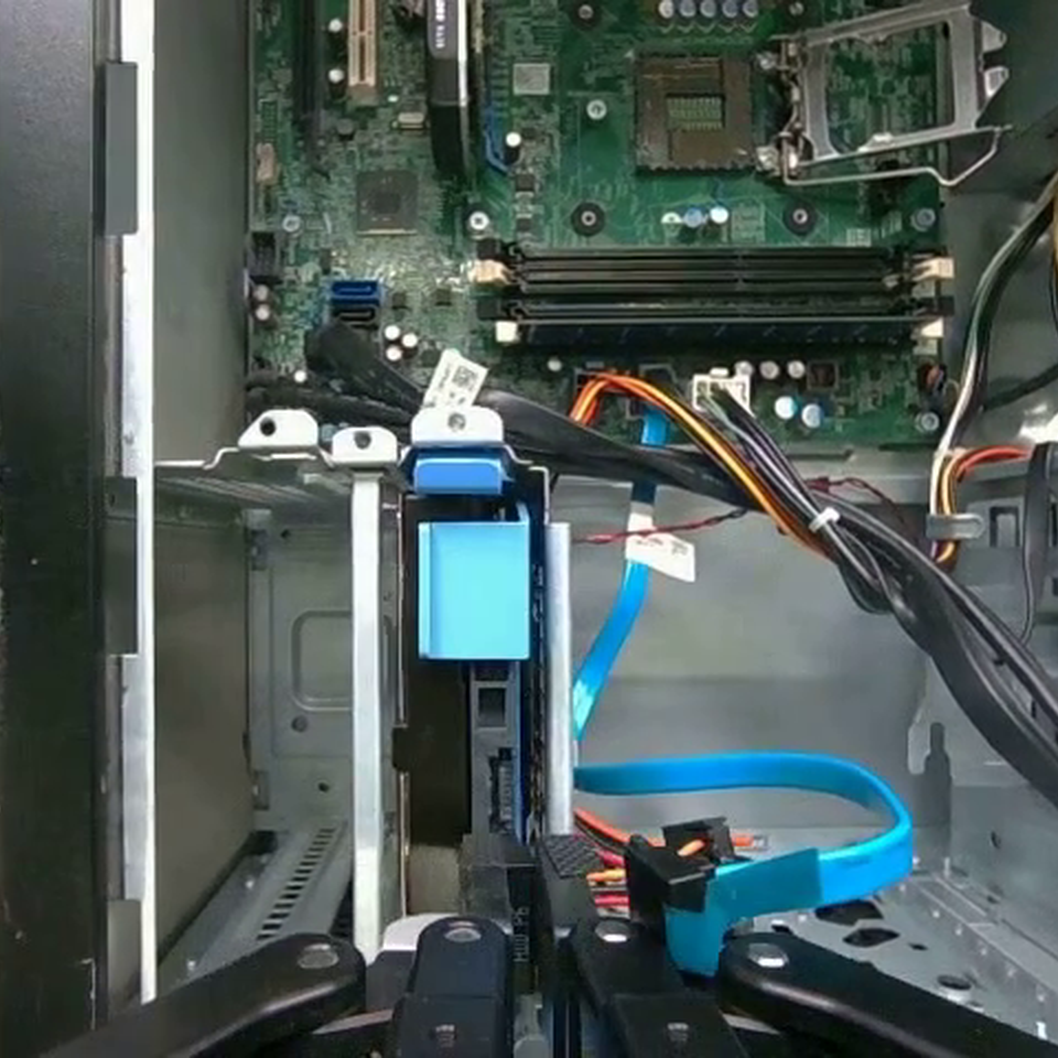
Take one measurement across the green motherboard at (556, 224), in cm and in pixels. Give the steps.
Actual span ≈ 24.2 cm
Opposite edges: (252, 224), (940, 224)
Apparent span = 940 − 252 = 688 px
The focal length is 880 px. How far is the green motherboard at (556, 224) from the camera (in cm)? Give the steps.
Distance from the camera = focal length × actual span ÷ apparent span = 880 × 24.2 ÷ 688 = 31.0 cm
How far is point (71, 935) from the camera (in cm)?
15.0
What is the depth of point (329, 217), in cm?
30.8
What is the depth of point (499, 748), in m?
0.17
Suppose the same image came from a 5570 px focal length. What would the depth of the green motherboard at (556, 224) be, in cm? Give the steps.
Distance from the camera = focal length × actual span ÷ apparent span = 5570 × 24.2 ÷ 688 = 195.9 cm
